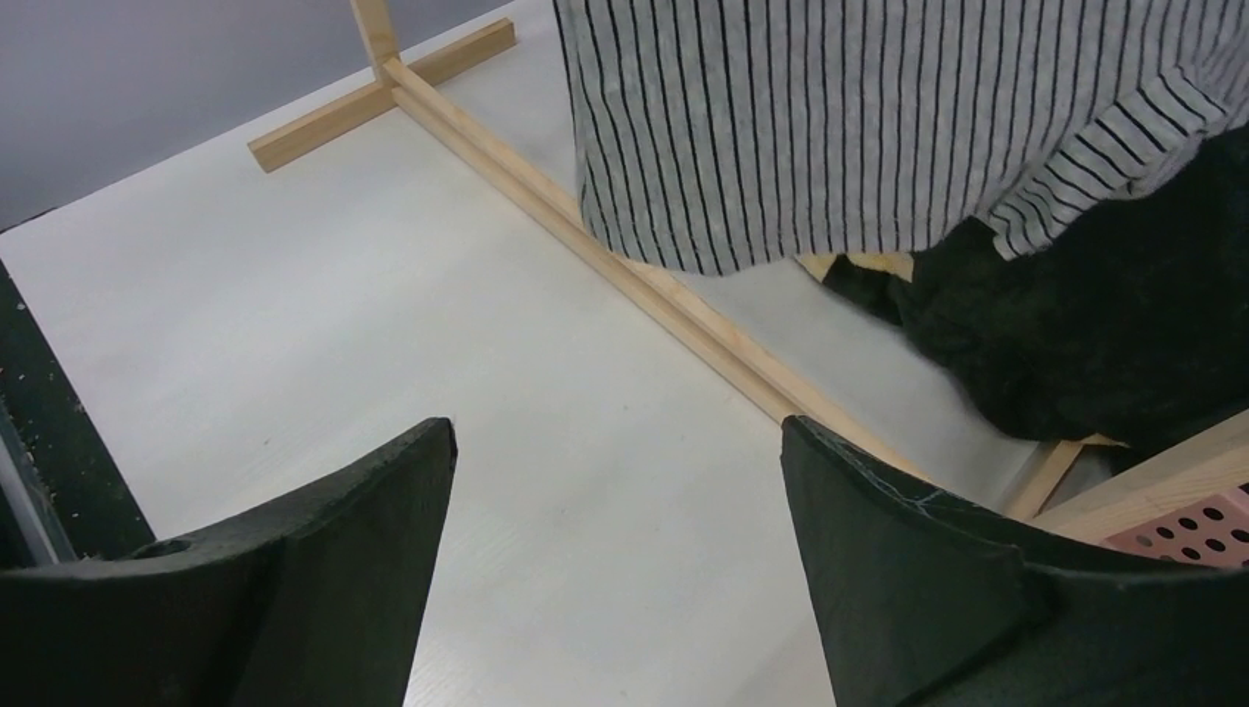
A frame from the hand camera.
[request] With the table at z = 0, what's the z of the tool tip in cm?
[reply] The drop is 25.0 centimetres.
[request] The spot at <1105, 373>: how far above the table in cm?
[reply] Its height is 8.6 centimetres.
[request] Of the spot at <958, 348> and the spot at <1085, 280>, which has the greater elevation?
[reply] It's the spot at <1085, 280>.
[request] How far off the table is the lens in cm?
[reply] It's 38.7 centimetres up.
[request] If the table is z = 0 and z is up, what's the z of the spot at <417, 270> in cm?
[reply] Its height is 0.0 centimetres.
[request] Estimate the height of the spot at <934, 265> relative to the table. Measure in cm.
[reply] Its height is 7.8 centimetres.
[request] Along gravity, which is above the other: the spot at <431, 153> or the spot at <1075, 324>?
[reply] It's the spot at <1075, 324>.
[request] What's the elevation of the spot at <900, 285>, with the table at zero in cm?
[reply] It's 4.6 centimetres up.
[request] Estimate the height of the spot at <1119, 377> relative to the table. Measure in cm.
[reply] Its height is 8.9 centimetres.
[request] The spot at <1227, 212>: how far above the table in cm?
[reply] Its height is 16.9 centimetres.
